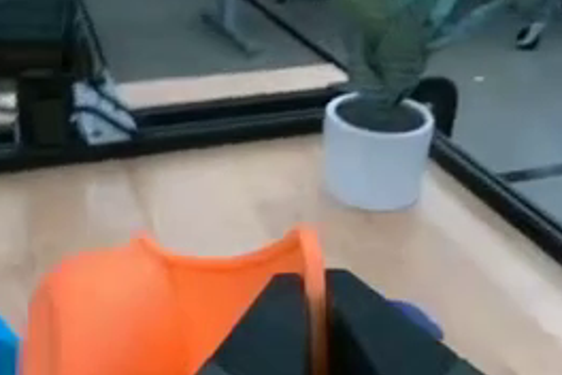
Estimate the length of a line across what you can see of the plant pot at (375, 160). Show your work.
Physical size ≈ 8.9 cm
Edges: (323, 148), (427, 160)
Apparent size = sqrt((427 - 323)^2 + (160 - 148)^2) = 105 px
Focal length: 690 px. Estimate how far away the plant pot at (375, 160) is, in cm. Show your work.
Distance from the camera = focal length * physical size / apparent size = 690 * 8.9 / 105 = 58.5 cm
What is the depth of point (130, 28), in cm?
348.4
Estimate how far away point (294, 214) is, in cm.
59.4
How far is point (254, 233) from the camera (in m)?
0.56
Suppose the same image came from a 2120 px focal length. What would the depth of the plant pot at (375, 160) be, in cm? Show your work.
Distance from the camera = focal length * physical size / apparent size = 2120 * 8.9 / 105 = 179.7 cm
